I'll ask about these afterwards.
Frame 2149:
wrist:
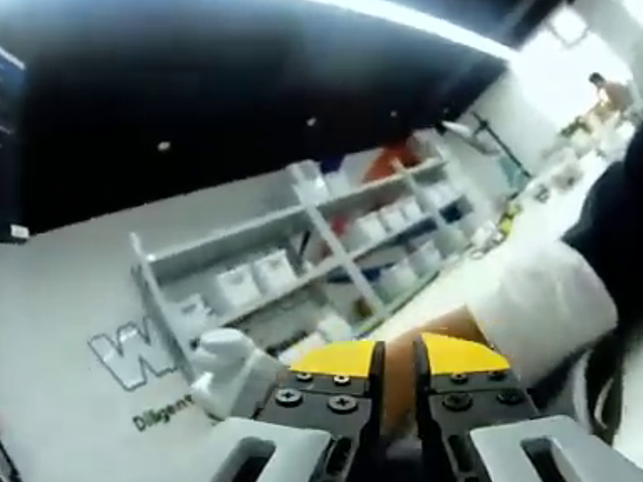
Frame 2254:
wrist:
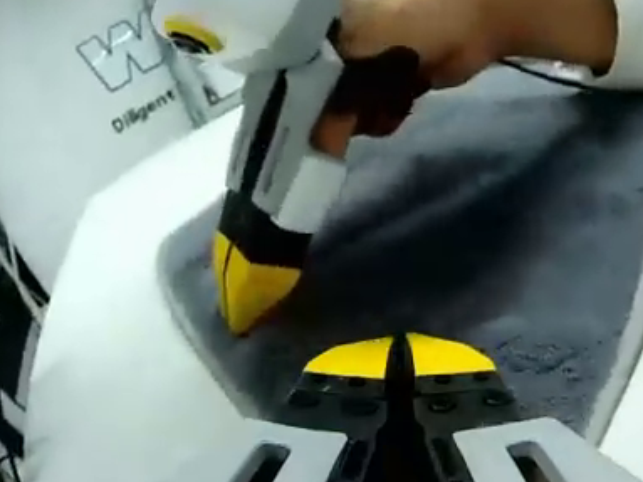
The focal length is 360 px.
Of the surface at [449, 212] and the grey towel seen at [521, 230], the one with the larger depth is the surface at [449, 212].
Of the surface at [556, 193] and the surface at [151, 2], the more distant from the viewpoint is the surface at [151, 2].
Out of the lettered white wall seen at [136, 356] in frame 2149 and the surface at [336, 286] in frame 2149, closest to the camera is the lettered white wall seen at [136, 356] in frame 2149.
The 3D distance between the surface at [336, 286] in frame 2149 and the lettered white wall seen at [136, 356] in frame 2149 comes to 2.0 m.
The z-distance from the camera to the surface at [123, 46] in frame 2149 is 1.8 m.
